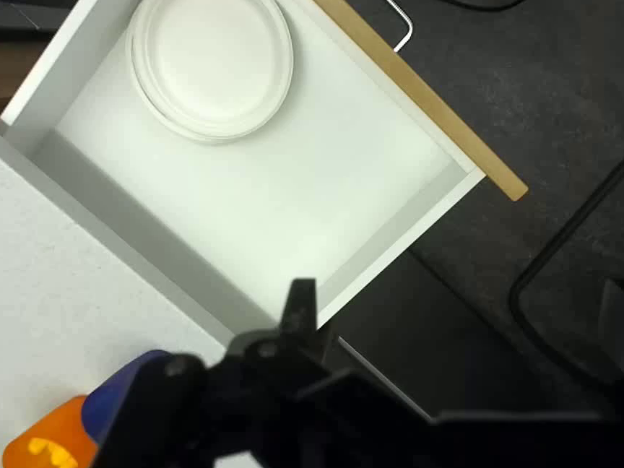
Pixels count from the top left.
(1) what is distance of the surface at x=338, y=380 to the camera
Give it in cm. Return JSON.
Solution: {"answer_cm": 9.8}
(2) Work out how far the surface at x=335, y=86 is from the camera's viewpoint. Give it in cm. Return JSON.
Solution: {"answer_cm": 58.0}
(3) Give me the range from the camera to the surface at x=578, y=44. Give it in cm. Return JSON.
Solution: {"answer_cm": 117.8}
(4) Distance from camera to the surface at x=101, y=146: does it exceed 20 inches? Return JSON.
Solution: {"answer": true}
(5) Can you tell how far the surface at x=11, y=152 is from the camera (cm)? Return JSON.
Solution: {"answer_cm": 52.5}
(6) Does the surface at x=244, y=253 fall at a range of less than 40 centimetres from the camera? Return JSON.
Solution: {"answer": false}
